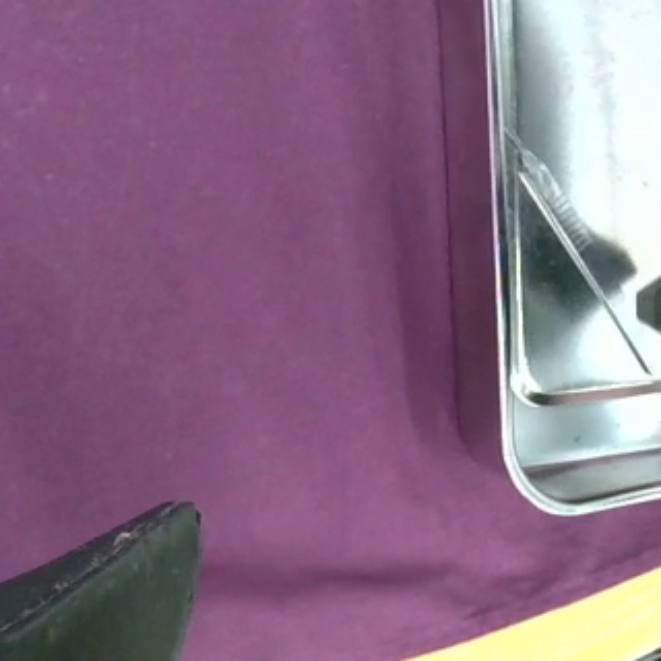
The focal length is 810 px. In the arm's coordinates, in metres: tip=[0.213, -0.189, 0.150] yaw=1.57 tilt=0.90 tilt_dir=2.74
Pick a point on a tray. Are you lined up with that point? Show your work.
Tray: at (643, 46)
Going straight down, the gripper lands at: (258, 457)
Offset right in the picture ≈ 0.154 m
Offset up in the picture ≈ 0.163 m
Picture right, in the arm's axes = (cos(yaw), sin(yaw)) = (cos(1.57), sin(1.57)) = (0.001, 1.000)
Picture up, in the arm's axes = (-sin(yaw), cos(yaw)) = (-1.000, 0.001)
Move = offset right × picture right + offset up × picture up = 0.154 × (0.001, 1.000) + 0.163 × (-1.000, 0.001) = (-0.163, 0.154) m
New position = tip + move = (0.213, -0.189) + (-0.163, 0.154) = (0.050, -0.035) m
Length of the move = √((-0.163)² + 0.154²) = 0.224 m
Lined up (within 0.02 m)? 0.224 ≥ 0.02, so no
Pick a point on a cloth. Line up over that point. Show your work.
Cloth: at (106, 228)
Going straight down, the gripper lands at: (258, 457)
Offset right in the picture ≈ -0.048 m
Offset up in the picture ≈ 0.071 m
Picture right, in the arm's axes = (cos(yaw), sin(yaw)) = (cos(1.57), sin(1.57)) = (0.001, 1.000)
Picture up, in the arm's axes = (-sin(yaw), cos(yaw)) = (-1.000, 0.001)
Move = offset right × picture right + offset up × picture up = -0.048 × (0.001, 1.000) + 0.071 × (-1.000, 0.001) = (-0.071, -0.048) m
New position = tip + move = (0.213, -0.189) + (-0.071, -0.048) = (0.142, -0.237) m
Length of the move = √((-0.071)² + (-0.048)²) = 0.086 m
Lined up to begin with (within 0.02 m)? 0.086 ≥ 0.02, so no
